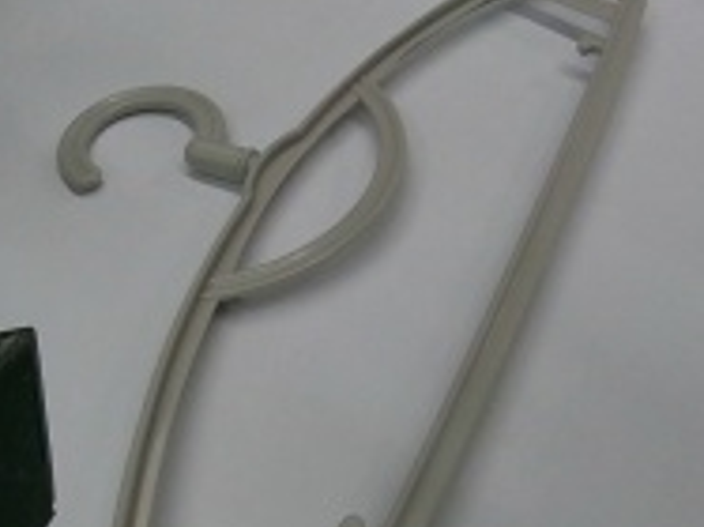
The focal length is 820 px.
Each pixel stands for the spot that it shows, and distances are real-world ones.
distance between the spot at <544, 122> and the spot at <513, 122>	1.2 centimetres
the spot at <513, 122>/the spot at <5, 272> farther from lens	The spot at <513, 122>
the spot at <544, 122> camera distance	32.0 centimetres
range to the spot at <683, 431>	22.8 centimetres
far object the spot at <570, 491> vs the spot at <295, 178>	The spot at <295, 178>
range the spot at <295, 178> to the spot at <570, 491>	14.7 centimetres
